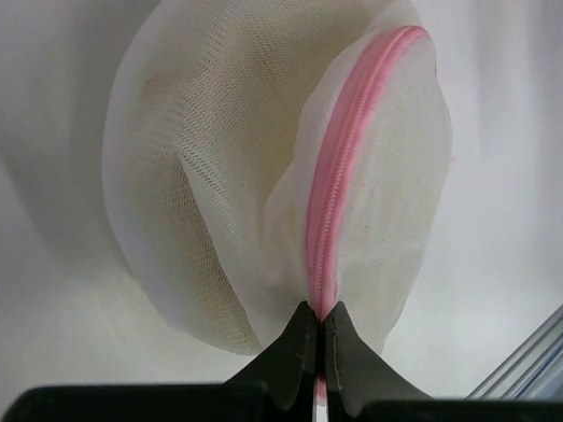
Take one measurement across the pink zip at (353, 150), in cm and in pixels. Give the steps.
True size ~ 8.4 cm
Opposite edges: (307, 282), (396, 30)
Size in pixels = sqrt((396 - 307)**2 + (282 - 30)**2) = 267 px
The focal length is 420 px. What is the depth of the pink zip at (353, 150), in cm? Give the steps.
Depth = focal length * true size / size in pixels = 420 * 8.4 / 267 = 13.2 cm
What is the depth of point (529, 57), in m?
0.34
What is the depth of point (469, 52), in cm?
29.1
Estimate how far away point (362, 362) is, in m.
0.09
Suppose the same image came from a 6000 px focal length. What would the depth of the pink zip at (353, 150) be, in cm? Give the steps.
Depth = focal length * true size / size in pixels = 6000 * 8.4 / 267 = 188.8 cm
